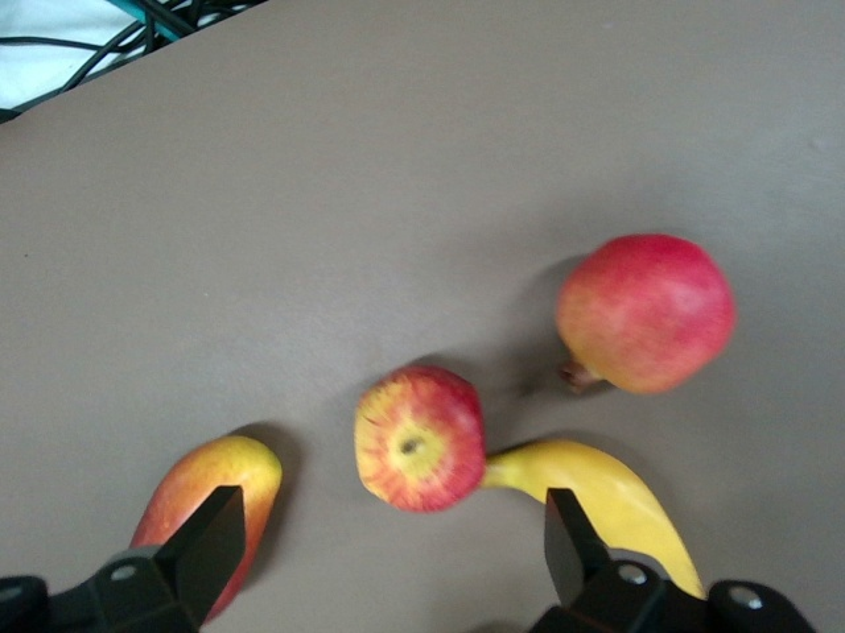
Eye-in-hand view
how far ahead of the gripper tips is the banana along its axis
8.8 cm.
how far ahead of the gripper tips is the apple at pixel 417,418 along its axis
7.2 cm.
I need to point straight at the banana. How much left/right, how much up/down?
11.2 cm to the right / 4.5 cm down.
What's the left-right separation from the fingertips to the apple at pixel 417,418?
0.6 cm to the right.
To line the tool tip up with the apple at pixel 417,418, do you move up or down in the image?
Up.
